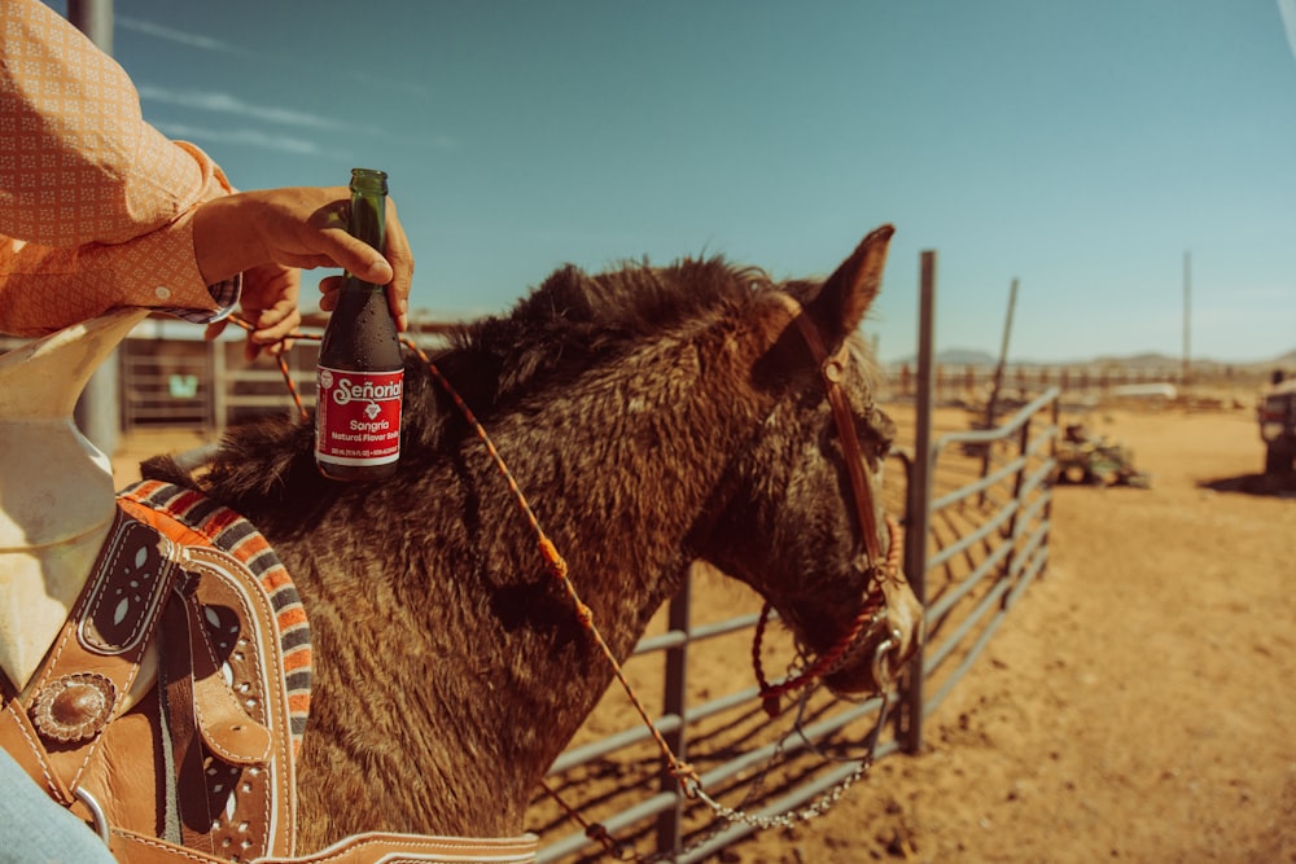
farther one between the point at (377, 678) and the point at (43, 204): point at (377, 678)
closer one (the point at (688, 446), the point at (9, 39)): point at (9, 39)
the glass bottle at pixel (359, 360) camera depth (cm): 74.0
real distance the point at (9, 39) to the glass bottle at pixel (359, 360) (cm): 32.2
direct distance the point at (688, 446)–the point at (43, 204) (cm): 62.0
